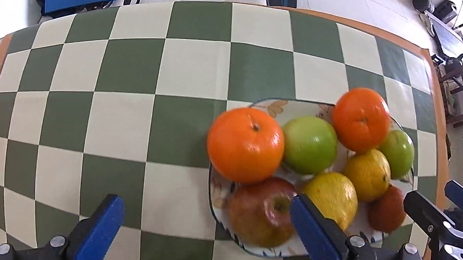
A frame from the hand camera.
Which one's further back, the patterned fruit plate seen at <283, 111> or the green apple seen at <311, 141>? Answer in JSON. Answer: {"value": "patterned fruit plate"}
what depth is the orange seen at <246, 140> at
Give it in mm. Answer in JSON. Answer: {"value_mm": 153}
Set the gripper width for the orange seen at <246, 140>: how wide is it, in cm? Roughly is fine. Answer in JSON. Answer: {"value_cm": 6}
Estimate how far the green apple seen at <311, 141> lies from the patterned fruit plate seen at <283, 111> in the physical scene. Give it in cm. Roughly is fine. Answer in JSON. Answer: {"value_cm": 5}
